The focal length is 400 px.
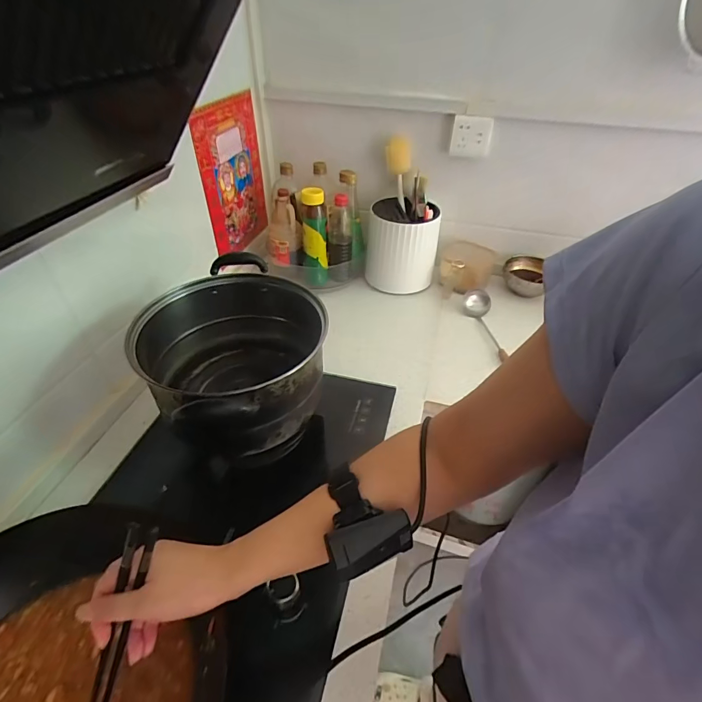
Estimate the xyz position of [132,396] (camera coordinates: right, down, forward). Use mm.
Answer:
(-414, 87, 752)

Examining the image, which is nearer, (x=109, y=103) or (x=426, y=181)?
(x=109, y=103)

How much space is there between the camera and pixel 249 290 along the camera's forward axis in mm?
713

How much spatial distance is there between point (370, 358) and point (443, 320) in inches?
9.15

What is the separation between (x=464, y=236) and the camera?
1.080 metres

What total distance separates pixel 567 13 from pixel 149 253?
90.8 centimetres

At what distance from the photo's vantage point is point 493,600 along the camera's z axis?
0.292m

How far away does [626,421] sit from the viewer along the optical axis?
21.4 centimetres

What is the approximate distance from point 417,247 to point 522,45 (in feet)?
1.499

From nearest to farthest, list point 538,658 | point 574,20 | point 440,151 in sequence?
point 538,658
point 574,20
point 440,151

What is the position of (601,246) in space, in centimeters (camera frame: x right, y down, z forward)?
(14.9, -6.3, 23.7)

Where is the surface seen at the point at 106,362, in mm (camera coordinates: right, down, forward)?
(-435, 21, 707)

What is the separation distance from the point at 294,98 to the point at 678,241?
90.9 cm

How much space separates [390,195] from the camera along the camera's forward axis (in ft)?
3.539

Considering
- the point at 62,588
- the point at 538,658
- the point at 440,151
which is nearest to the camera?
the point at 538,658

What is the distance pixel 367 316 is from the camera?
1.005 meters

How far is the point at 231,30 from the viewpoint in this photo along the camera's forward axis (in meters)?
0.753

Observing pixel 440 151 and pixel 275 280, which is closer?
pixel 275 280

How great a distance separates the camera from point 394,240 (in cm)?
100.6

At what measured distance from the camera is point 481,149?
0.929 metres

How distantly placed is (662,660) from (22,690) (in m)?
0.551

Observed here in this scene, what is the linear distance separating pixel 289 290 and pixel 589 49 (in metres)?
0.765

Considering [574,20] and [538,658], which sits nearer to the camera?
[538,658]
